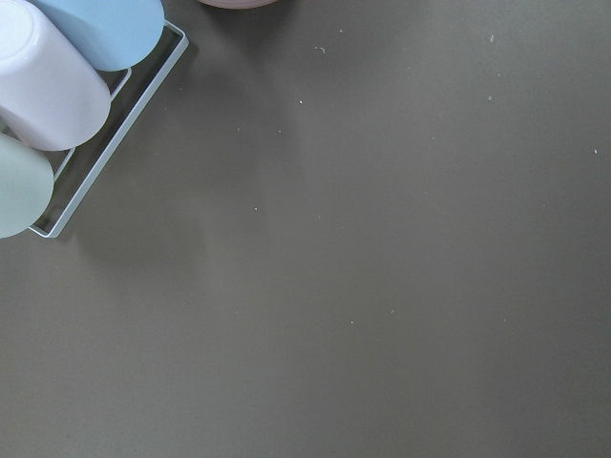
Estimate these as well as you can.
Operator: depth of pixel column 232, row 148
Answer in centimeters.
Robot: Its depth is about 42.1 cm.
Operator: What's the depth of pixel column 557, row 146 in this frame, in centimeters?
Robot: 42.6 cm.
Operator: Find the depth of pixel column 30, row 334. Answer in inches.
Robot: Approximately 16.1 in.
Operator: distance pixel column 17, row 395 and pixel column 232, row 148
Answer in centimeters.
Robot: I get 30.1 cm.
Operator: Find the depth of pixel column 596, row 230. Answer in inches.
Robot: Looks like 16.6 in.
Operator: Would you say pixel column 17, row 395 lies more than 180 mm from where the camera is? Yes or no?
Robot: Yes.
